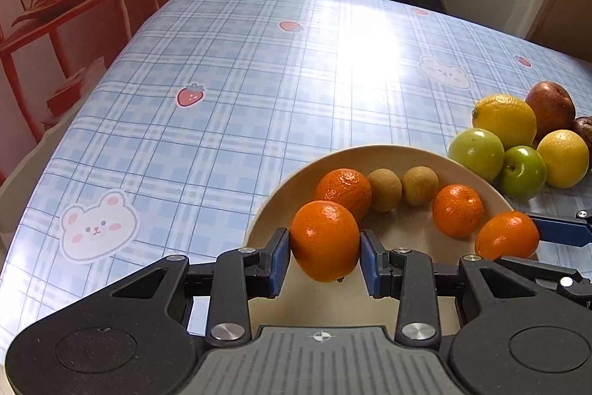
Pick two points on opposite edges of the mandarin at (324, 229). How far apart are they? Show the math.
True size ≈ 3.6 cm
Edge pixels: (324, 200), (324, 281)
Size in pixels = 281 - 200 = 81 px
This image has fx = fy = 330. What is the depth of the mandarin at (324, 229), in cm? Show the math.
Distance from the camera = focal length * true size / size in pixels = 330 * 3.6 / 81 = 14.7 cm
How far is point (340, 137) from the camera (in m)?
0.263
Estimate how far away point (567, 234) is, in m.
0.159
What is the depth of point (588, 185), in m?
0.272
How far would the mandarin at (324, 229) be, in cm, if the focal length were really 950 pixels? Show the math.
Distance from the camera = focal length * true size / size in pixels = 950 * 3.6 / 81 = 42.2 cm
